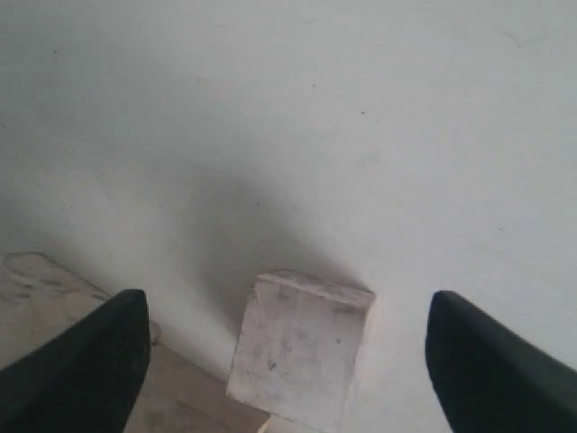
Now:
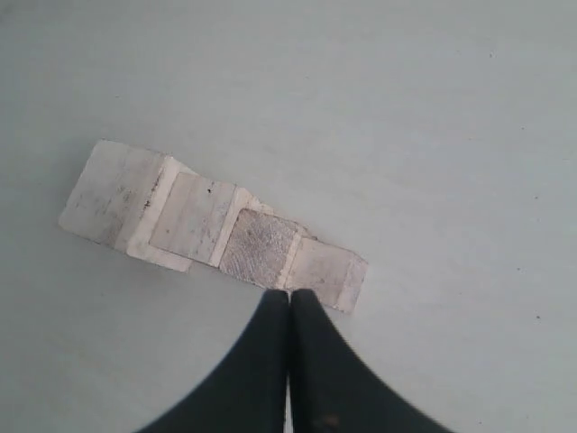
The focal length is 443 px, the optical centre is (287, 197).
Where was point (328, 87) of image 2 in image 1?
[384, 163]
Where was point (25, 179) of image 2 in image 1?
out of view
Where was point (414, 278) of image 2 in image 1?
out of view
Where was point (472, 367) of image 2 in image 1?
out of view
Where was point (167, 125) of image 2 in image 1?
[36, 163]
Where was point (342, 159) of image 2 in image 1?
[402, 347]
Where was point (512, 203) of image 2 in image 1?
out of view
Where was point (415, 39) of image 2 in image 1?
out of view
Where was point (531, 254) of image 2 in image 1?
out of view
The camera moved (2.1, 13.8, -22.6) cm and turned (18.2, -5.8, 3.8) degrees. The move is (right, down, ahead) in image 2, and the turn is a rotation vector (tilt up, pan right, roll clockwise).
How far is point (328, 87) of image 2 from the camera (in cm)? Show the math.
Same point in image 1: (384, 163)
Lens distortion: small
Without the rotation = (384, 163) rotated by (-18.2, 5.8, -3.8) degrees = (438, 299)
Disparity in y = 299 - 87 = 212 px
Pixels from centre = 299 - 197 = 102 px
Depth = (focal length · move down - pixels from centre · move ahead) / disparity = (443 · 13.8 - 102 · (-22.6)) / 212 = (6113.4 - (-2305.2)) / 212 = 8418.6 / 212 = 39.7 cm
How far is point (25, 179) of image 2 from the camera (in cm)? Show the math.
Same point in image 1: out of view, so can't triangulate
Estimated depth ≈ 51.9 cm
